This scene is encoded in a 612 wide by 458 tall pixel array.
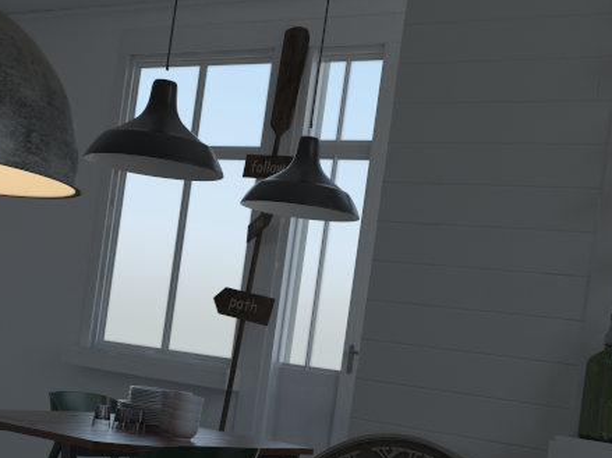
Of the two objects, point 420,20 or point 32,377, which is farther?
point 32,377

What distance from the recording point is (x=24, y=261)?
9.15 m

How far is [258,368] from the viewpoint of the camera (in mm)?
7742

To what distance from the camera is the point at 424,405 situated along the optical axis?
4.40 metres

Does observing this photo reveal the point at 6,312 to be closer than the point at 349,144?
No

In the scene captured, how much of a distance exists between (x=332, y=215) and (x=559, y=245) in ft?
9.24

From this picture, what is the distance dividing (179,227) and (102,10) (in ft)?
5.90

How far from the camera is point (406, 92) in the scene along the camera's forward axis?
4.66 meters

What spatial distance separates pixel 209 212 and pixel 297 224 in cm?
74

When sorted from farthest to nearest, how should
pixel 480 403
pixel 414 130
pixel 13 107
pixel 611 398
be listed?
1. pixel 611 398
2. pixel 414 130
3. pixel 480 403
4. pixel 13 107

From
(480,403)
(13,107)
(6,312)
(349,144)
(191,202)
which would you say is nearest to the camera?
(13,107)

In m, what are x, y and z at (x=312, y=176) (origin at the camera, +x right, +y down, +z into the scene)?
(0.03, -0.27, 6.55)

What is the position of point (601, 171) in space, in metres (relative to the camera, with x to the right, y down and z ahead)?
(0.98, -0.19, 4.17)

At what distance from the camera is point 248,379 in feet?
25.5

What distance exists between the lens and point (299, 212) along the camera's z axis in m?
6.99

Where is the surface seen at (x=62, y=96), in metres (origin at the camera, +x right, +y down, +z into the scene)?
(-0.40, -0.22, 2.04)

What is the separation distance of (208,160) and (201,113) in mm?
2937

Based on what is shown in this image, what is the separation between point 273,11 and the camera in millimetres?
8159

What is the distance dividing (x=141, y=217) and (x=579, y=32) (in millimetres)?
4828

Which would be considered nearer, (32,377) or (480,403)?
(480,403)

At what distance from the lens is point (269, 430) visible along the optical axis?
7.69m

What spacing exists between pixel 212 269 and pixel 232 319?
384 millimetres

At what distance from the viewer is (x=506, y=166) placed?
4.38 m
